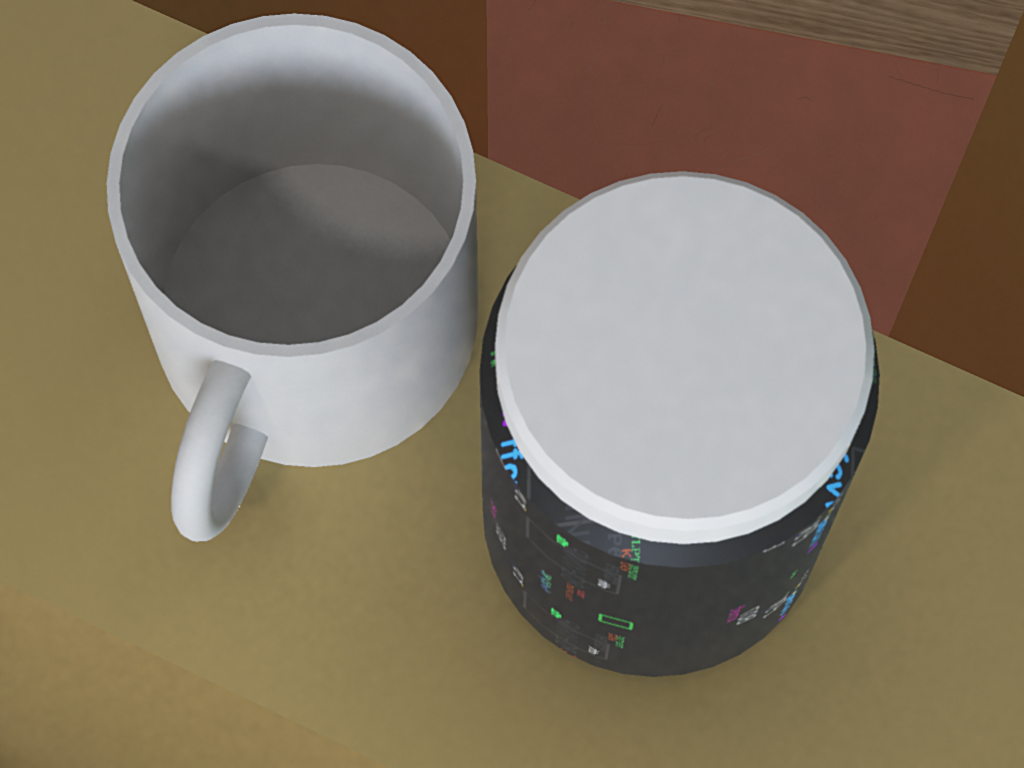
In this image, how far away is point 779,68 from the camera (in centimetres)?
146.0

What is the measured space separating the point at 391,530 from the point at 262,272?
80 millimetres

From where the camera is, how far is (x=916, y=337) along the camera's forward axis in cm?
127.4

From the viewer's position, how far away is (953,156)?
1446mm

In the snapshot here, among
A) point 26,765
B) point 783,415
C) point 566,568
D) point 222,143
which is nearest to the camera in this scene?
point 783,415

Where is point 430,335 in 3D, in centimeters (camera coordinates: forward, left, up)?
(68.3, 2.0, 1.2)

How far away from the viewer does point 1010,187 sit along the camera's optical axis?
3.469ft

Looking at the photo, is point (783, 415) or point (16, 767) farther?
point (16, 767)

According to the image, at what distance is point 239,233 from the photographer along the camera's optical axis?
75.7 centimetres

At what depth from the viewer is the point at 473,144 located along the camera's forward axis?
1.38 meters

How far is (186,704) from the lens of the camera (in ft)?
2.58

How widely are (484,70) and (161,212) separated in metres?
0.59

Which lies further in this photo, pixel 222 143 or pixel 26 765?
pixel 26 765

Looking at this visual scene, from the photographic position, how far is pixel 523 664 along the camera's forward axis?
0.72 meters

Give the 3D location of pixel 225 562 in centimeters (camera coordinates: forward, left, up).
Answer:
(73.3, 7.6, -4.7)

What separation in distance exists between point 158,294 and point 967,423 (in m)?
0.23

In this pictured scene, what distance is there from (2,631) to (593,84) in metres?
0.70
